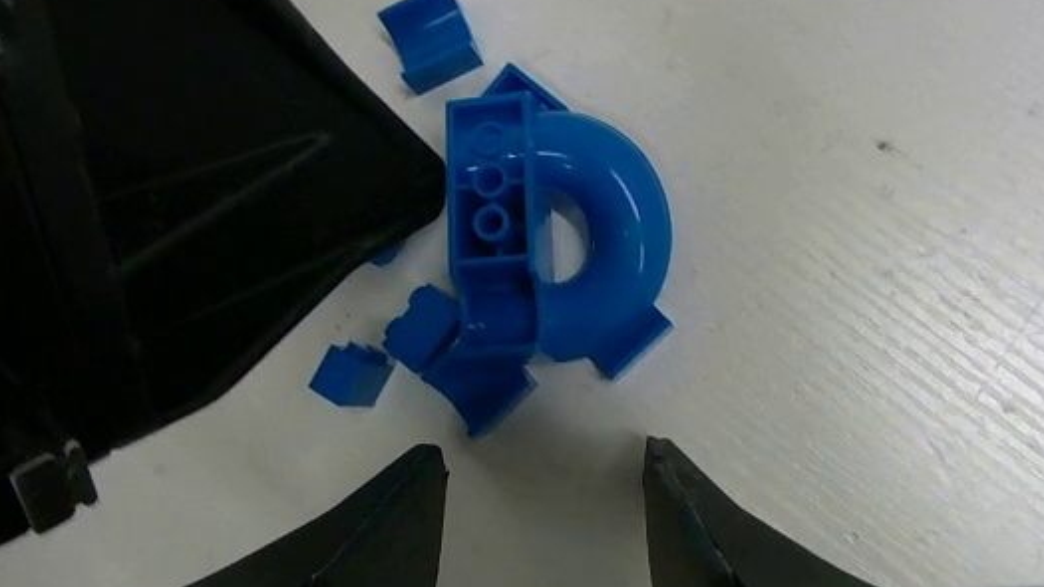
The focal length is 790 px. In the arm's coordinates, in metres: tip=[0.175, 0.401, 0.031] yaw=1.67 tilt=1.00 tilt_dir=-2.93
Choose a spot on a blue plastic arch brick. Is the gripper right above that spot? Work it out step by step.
Blue plastic arch brick: at (627, 213)
Where the gripper would land: (551, 459)
Error right in the picture ~ 0.017 m
Error up in the picture ~ 0.046 m
Picture right, in the arm's axes = (cos(yaw), sin(yaw)) = (cos(1.67), sin(1.67)) = (-0.099, 0.995)
Picture up, in the arm's axes = (-sin(yaw), cos(yaw)) = (-0.995, -0.099)
Move = error right * picture right + error up * picture up = 0.017 * (-0.099, 0.995) + 0.046 * (-0.995, -0.099) = (-0.047, 0.012) m
Goal = tip + move = (0.175, 0.401) + (-0.047, 0.012) = (0.128, 0.413) m
Length of the move = sqrt((-0.047)**2 + 0.012**2) = 0.049 m
Lined up (within 0.02 m)? 0.049 >= 0.02, so no
